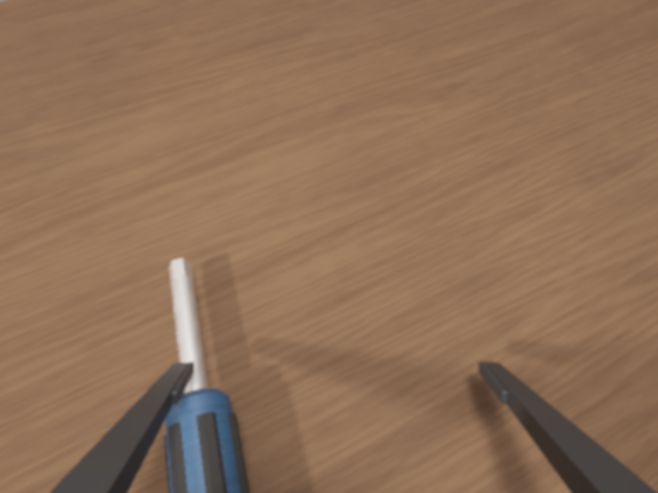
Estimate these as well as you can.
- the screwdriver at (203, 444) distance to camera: 153 mm
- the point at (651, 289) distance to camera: 213 mm
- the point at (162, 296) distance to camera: 210 mm
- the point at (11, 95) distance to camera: 290 mm
